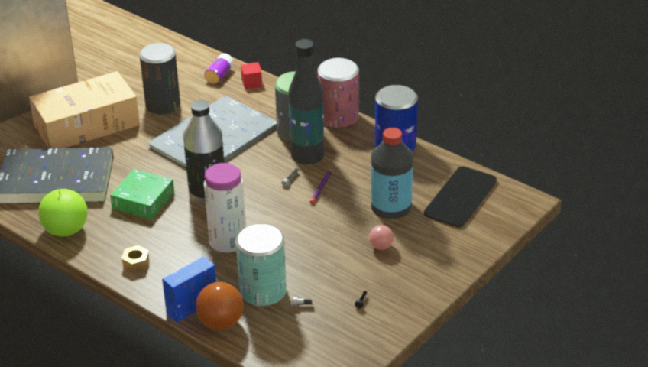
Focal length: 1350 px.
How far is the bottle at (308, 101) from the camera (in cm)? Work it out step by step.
Real size ≈ 5.8 cm
Edge pixels: (289, 102), (323, 101)
Size in the image = √((323 - 289)² + (102 - 101)²) = 34 px
Depth = focal length × real size / size in the image = 1350 × 5.8 / 34 = 230.3 cm
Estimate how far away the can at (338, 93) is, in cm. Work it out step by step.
Real size ≈ 12.6 cm
Edge pixels: (338, 58), (338, 128)
Size in the image = 128 - 58 = 70 px
Depth = focal length × real size / size in the image = 1350 × 12.6 / 70 = 243.0 cm
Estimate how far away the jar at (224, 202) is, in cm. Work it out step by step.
Real size ≈ 15.2 cm
Edge pixels: (221, 163), (229, 253)
Size in the image = √((229 - 221)² + (253 - 163)²) = 90 px
Depth = focal length × real size / size in the image = 1350 × 15.2 / 90 = 228.0 cm
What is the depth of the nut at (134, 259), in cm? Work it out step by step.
Real size ≈ 4.4 cm
Edge pixels: (122, 263), (148, 255)
Size in the image = √((148 - 122)² + (263 - 255)²) = 27 px
Depth = focal length × real size / size in the image = 1350 × 4.4 / 27 = 220.0 cm
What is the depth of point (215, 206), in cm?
214.2
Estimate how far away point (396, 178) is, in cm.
221.5
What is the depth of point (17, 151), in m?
2.40
